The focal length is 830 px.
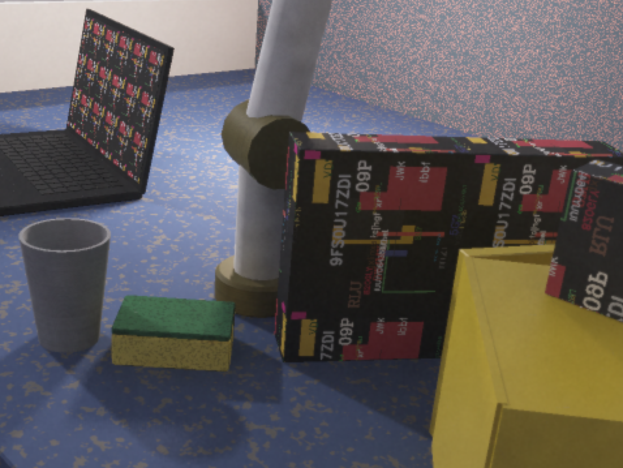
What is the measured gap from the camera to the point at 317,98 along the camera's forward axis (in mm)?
1777

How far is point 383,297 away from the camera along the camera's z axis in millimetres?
756

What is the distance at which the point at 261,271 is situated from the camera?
2.751ft

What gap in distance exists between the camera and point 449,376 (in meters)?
0.61

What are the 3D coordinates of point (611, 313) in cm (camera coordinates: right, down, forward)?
(19.0, 5.0, 52.6)

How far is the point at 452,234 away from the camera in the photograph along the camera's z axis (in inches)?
29.30

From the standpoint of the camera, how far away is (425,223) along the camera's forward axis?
28.94 inches

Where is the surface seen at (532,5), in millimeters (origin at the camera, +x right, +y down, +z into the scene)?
(385, -397, 1456)

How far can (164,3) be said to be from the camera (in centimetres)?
178.9

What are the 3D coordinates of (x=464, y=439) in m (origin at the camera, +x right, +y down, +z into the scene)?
(0.095, 0.127, 0.510)

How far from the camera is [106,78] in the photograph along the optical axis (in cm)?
123.4

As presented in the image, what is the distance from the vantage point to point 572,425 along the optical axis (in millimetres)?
422
